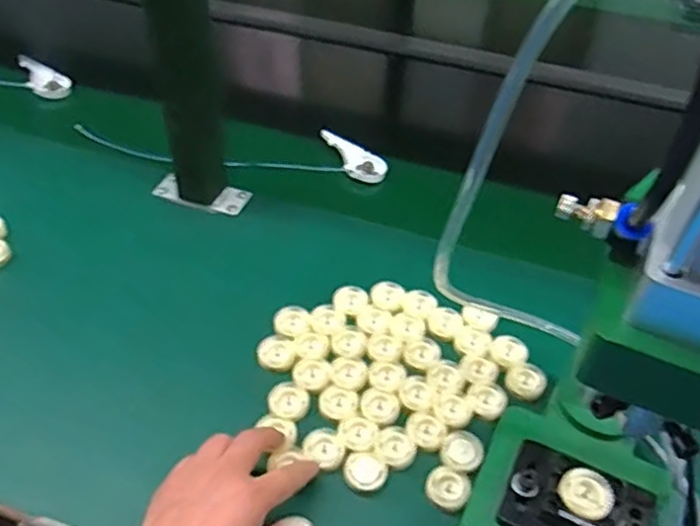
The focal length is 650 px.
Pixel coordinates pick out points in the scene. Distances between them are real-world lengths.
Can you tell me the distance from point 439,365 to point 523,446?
0.384ft

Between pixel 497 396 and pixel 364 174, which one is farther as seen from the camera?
pixel 364 174

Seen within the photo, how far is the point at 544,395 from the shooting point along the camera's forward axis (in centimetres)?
54.7

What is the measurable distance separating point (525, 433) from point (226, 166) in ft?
1.422

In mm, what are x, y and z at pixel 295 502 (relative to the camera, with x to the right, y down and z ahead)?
(-40, 175, 476)

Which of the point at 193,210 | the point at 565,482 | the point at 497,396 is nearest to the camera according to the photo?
the point at 565,482

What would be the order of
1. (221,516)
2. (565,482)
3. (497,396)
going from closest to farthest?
(221,516) < (565,482) < (497,396)

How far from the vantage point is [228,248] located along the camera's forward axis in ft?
2.348

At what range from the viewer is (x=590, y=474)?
428 millimetres

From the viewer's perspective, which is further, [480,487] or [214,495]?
[480,487]

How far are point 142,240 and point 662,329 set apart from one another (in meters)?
0.548

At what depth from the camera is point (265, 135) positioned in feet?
2.570

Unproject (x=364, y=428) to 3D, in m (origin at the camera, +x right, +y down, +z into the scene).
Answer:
(0.011, 0.131, 0.516)

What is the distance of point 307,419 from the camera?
0.524 metres

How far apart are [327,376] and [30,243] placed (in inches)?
13.42

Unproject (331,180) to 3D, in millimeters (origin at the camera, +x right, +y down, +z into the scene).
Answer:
(-22, -98, 774)

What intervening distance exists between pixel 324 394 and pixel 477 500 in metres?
0.150

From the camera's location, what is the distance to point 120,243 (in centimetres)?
67.7

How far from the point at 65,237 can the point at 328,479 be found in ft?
1.222

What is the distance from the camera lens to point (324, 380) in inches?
21.55

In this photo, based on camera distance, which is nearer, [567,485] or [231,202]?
[567,485]

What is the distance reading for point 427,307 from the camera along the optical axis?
61.1 centimetres

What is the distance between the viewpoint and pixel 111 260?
2.191 feet
